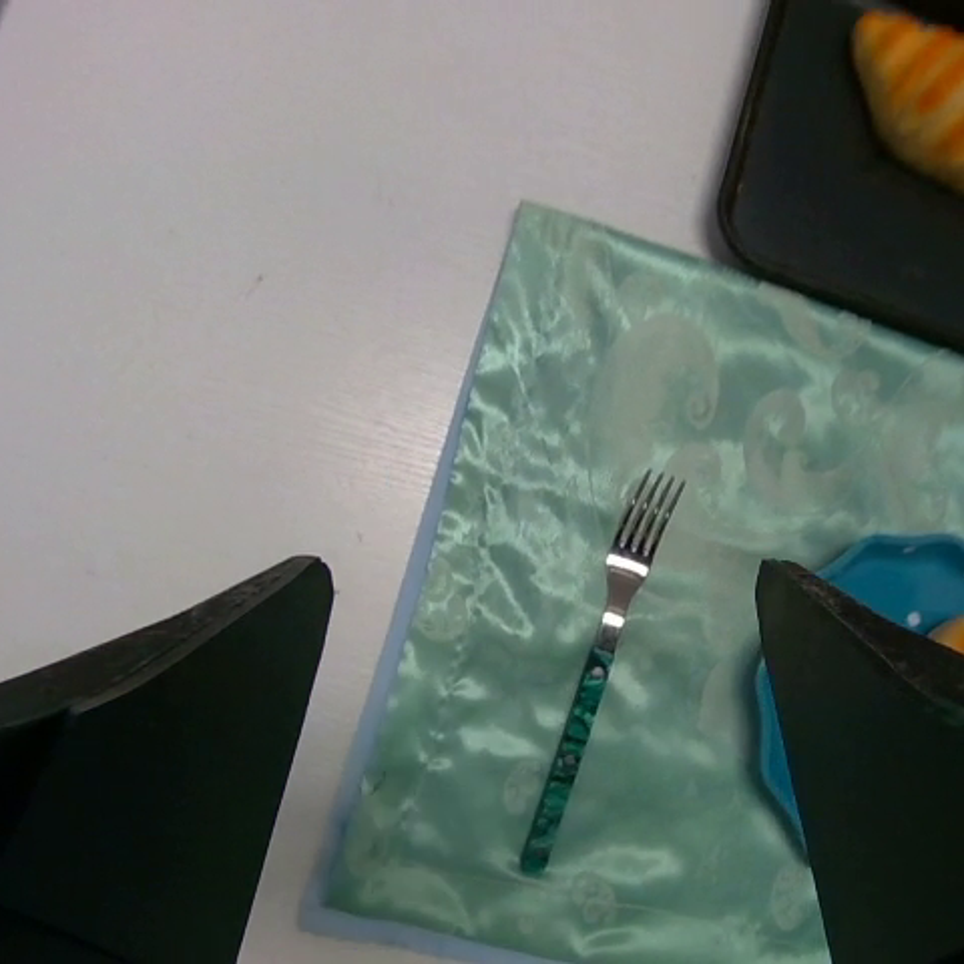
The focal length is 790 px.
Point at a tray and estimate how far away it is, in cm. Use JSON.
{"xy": [826, 215], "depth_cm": 48.6}
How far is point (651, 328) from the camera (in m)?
0.45
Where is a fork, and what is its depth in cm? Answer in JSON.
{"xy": [647, 513], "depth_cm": 43.3}
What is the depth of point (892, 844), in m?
0.09
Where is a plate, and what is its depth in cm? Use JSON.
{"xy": [918, 581], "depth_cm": 45.2}
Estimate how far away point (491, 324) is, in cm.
43.4
